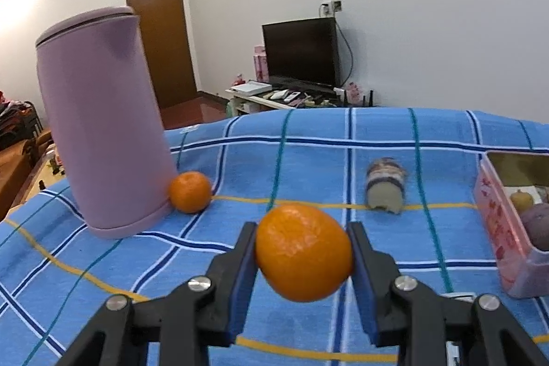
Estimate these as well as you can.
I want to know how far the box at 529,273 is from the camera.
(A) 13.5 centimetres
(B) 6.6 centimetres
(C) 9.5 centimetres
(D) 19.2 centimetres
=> (A)
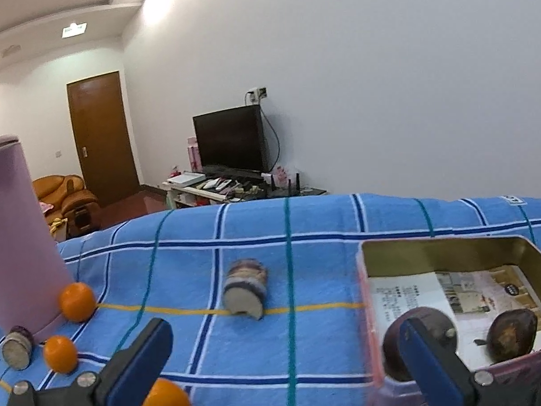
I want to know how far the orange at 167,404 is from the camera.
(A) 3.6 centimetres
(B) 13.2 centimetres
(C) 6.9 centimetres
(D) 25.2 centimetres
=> (B)
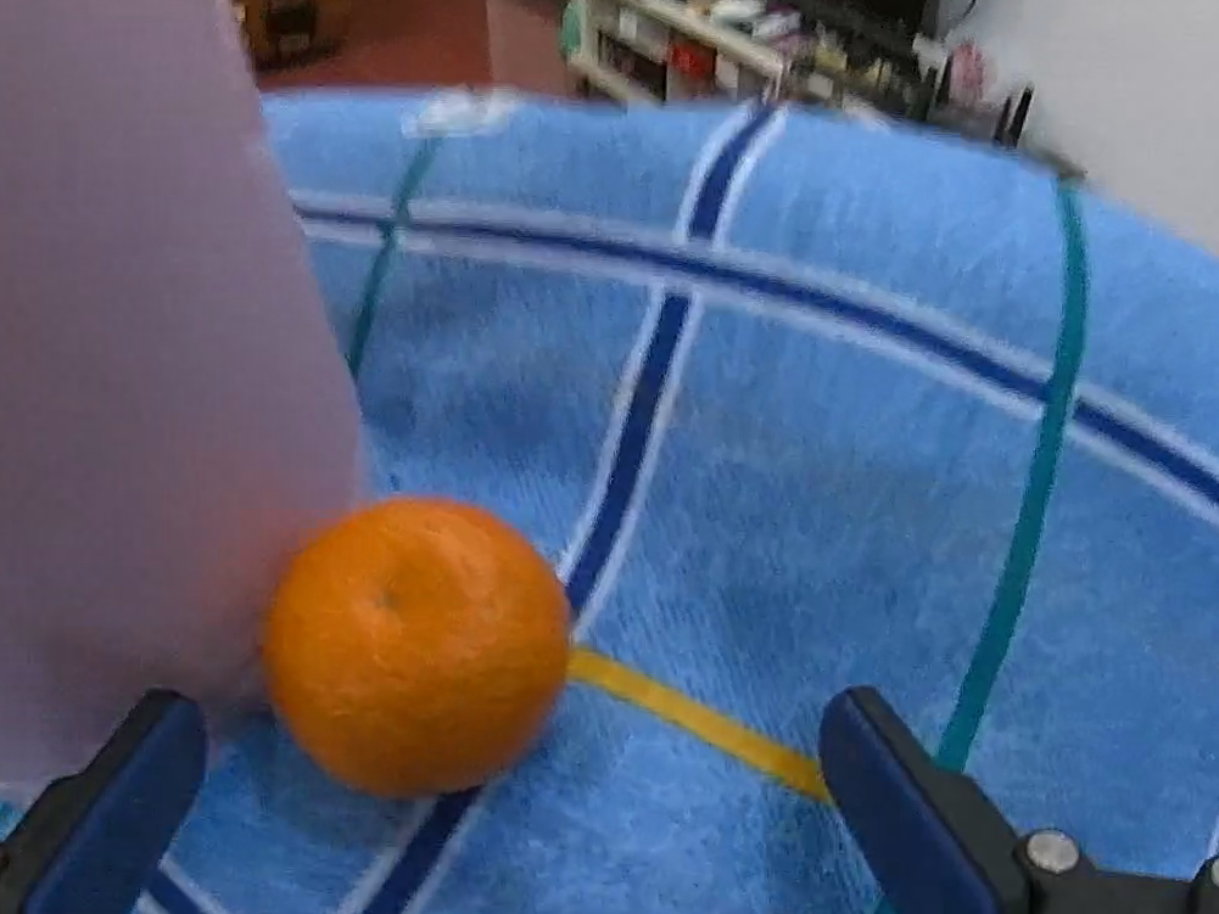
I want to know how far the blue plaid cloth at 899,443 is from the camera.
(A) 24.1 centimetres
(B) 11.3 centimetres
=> (B)
